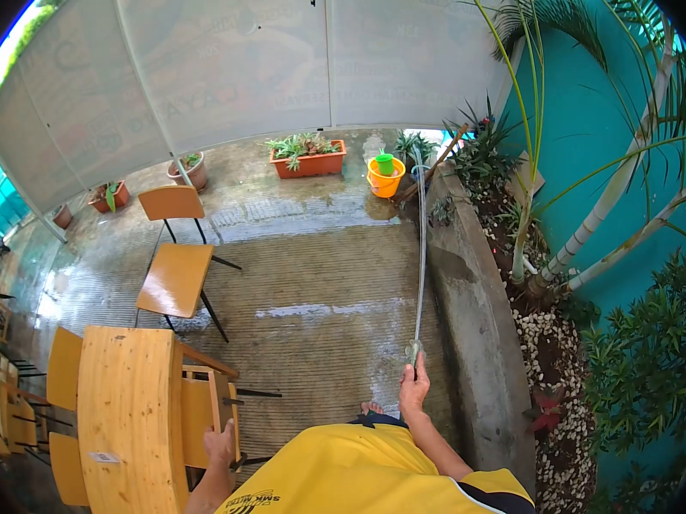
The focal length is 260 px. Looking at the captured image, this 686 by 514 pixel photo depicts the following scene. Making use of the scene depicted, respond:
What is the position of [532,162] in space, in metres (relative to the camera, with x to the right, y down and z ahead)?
(0.638, -0.325, 0.679)

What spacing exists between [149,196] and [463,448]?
7.099ft

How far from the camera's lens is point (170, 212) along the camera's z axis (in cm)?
115.5

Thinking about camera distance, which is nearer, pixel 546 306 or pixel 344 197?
pixel 546 306

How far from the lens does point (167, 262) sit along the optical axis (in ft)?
4.214

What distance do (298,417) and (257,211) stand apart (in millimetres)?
1594

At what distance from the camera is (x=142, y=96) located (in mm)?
1143

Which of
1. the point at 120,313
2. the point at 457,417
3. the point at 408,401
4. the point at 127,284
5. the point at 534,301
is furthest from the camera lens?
the point at 127,284

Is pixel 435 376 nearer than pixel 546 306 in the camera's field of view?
No

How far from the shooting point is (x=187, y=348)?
85.2 cm

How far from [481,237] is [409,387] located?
911mm

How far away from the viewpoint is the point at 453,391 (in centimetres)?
127.7

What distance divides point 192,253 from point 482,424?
1.757m

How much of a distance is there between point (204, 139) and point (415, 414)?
2.076 m

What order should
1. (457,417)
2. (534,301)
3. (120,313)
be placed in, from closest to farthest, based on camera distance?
1. (534,301)
2. (457,417)
3. (120,313)

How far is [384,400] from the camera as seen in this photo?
50.05 inches

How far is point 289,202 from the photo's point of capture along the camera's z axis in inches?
83.14

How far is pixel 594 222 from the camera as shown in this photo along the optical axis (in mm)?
616

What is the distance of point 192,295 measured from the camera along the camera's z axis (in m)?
1.151

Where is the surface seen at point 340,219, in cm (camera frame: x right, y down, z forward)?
(-2.3, -29.5, 204.3)

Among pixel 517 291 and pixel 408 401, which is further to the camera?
pixel 517 291

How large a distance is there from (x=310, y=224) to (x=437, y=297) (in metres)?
1.080

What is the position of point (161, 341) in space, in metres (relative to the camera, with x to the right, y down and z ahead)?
(-0.644, 0.294, 0.740)
